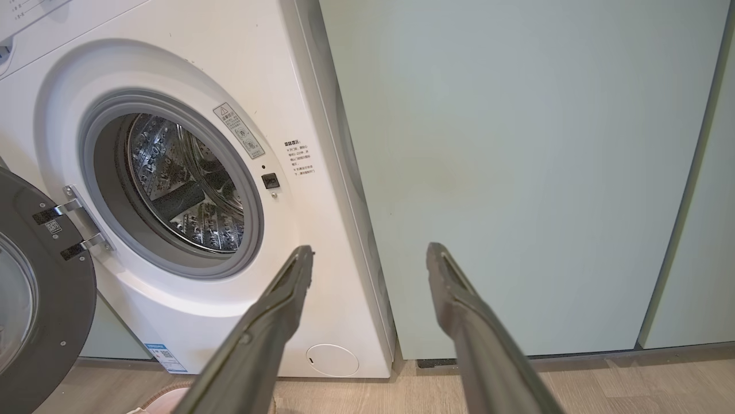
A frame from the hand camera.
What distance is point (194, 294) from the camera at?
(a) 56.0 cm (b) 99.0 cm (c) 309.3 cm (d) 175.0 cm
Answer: (a) 56.0 cm
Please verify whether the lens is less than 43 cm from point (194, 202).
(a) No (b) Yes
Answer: (a) No
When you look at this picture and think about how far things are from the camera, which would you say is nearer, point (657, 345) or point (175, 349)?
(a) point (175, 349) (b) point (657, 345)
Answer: (b) point (657, 345)
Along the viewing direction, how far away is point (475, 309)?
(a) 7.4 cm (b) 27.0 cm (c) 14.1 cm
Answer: (a) 7.4 cm
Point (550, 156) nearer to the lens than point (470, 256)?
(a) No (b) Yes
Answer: (b) Yes
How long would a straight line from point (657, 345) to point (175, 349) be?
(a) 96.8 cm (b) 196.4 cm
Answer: (a) 96.8 cm
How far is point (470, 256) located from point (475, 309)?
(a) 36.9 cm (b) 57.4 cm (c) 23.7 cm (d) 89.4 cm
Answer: (a) 36.9 cm
